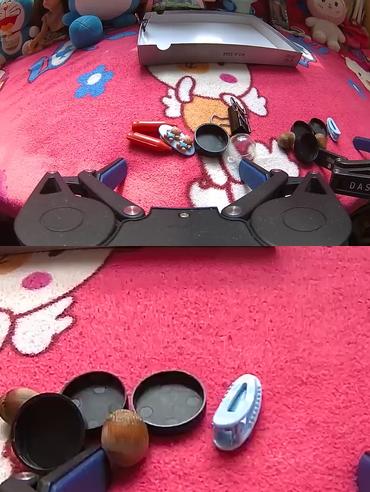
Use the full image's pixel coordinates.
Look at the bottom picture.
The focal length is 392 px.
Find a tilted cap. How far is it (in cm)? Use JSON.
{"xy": [47, 431], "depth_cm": 14.8}
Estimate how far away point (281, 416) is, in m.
0.17
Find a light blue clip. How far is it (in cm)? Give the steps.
Position in the image: (238, 412)
Opposite edges: (219, 403), (255, 423)
Apparent span = √((255 - 219)² + (423 - 403)²) = 41 px
Real span ≈ 1.7 cm
Distance from the camera = focal length × real span / apparent span = 392 × 1.7 / 41 = 16.3 cm
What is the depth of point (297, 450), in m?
0.16
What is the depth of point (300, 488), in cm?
14.6
